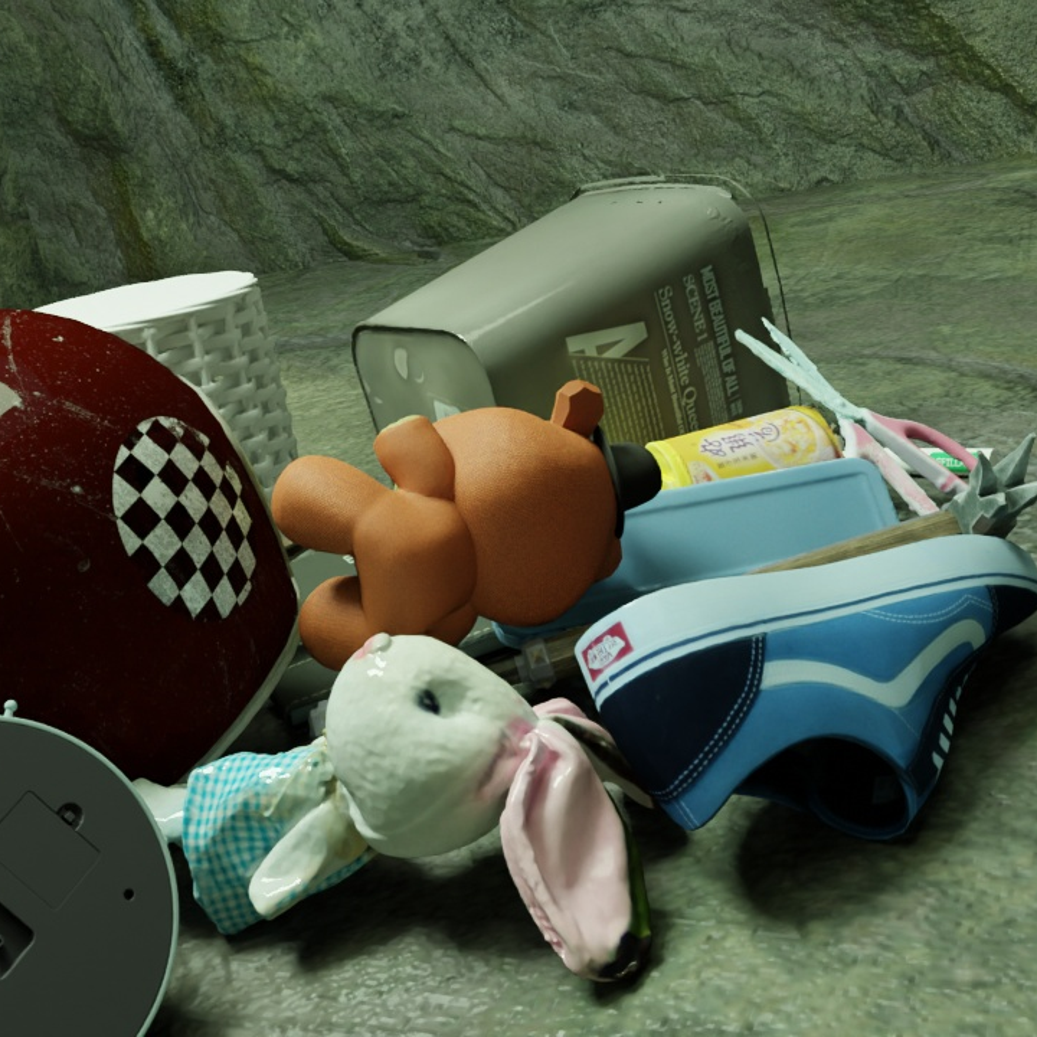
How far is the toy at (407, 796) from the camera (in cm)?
47.6
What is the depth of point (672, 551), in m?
0.633
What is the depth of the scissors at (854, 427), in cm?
72.4
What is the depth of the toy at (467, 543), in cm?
58.1
